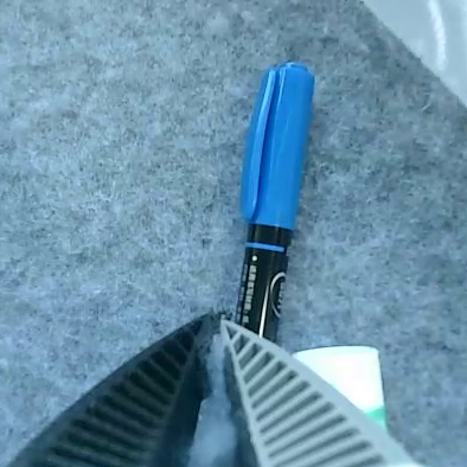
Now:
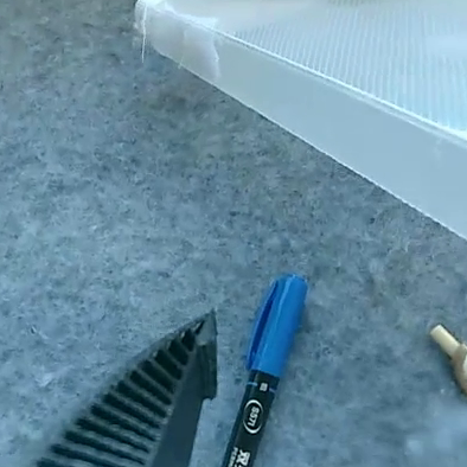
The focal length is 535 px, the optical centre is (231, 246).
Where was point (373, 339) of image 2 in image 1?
[394, 138]
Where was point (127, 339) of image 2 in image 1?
[41, 221]
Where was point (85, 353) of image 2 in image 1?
out of view
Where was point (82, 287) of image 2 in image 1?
out of view
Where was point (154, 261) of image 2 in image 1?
[51, 99]
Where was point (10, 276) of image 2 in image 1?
out of view
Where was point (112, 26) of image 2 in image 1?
out of view
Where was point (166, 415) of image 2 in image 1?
on the gripper
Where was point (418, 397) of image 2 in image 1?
out of view
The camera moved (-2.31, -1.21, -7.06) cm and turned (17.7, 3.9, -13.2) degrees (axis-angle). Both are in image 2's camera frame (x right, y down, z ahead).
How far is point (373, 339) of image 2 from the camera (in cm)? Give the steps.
Match in image 1: (394, 138)
Lens distortion: small
With the camera's turn undone = (394, 138) rotated by (-17.7, -3.9, 13.2) degrees = (355, 339)
Disparity in x = 355 - 373 = -18 px
Pixels from centre = 355 - 231 = 124 px
Depth = (focal length * move right - pixels from centre * move ahead) / disparity = (535 * (-2.31) - 124 * (-7.06)) / (-18) = (-1235.85 - (-875.44)) / (-18) = -360.41 / (-18) = 20.0 cm
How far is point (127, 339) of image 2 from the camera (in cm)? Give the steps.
Match in image 1: (41, 221)
Lens distortion: small
With the camera's turn undone = (41, 221) rotated by (-17.7, -3.9, 13.2) degrees = (-14, 339)
Disparity in x = -14 - 127 = -141 px
Pixels from centre = -14 - 231 = -245 px
Depth = (focal length * move right - pixels from centre * move ahead) / disparity = (535 * (-2.31) - (-245) * (-7.06)) / (-141) = (-1235.85 - 1729.7) / (-141) = -2965.55 / (-141) = 21.0 cm
